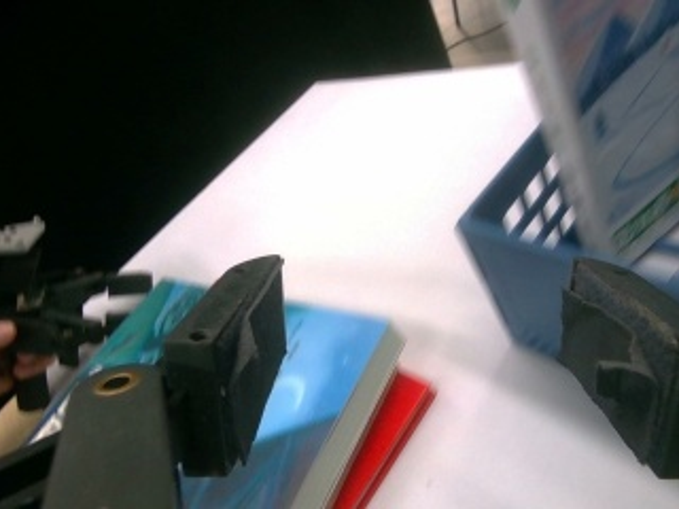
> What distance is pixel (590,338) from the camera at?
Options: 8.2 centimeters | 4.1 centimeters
8.2 centimeters
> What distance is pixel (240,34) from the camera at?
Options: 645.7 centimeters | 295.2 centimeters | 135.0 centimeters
135.0 centimeters
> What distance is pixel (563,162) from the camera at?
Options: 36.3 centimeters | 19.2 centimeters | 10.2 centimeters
19.2 centimeters
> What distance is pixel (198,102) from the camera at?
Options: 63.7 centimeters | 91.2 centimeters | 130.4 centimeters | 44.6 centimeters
130.4 centimeters
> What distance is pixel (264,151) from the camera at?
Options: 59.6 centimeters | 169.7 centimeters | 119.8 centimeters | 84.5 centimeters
59.6 centimeters
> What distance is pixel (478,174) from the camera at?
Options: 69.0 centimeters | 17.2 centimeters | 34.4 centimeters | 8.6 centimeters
34.4 centimeters
